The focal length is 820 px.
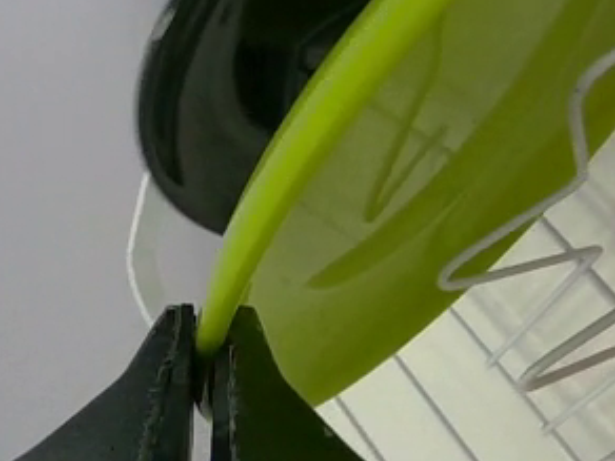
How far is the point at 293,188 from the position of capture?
117 millimetres

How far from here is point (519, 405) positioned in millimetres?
327

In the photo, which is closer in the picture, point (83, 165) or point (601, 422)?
point (601, 422)

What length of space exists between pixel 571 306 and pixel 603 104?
0.106 m

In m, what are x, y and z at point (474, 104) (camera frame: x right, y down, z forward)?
(0.033, -0.025, 0.164)

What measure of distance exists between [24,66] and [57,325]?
0.129m

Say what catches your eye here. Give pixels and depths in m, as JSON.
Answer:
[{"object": "black plate", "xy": [283, 26], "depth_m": 0.182}, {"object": "lime-green plate", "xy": [493, 68], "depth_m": 0.158}]

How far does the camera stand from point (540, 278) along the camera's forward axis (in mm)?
298

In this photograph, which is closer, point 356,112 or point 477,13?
point 356,112

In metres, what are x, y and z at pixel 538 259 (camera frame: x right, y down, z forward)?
(0.080, 0.010, 0.294)

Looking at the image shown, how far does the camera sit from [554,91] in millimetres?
179

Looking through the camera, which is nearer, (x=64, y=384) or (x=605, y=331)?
(x=605, y=331)

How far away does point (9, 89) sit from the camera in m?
0.376

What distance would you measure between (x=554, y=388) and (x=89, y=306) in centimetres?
23.1

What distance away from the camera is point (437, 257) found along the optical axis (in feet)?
0.659

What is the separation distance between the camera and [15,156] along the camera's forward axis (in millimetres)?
383

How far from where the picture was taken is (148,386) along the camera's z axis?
10.0 cm
